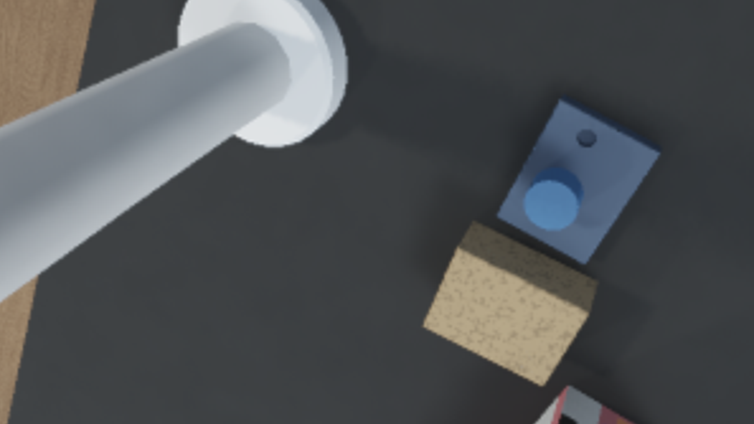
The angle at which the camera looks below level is 54 degrees.
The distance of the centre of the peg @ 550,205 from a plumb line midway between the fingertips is 0.064 m.
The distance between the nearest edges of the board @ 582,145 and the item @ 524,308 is 0.011 m.
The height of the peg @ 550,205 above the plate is 0.016 m.
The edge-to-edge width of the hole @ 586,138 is 0.010 m.
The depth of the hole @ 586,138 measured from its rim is 0.005 m.
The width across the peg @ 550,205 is 0.027 m.
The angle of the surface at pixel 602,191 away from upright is 90 degrees.
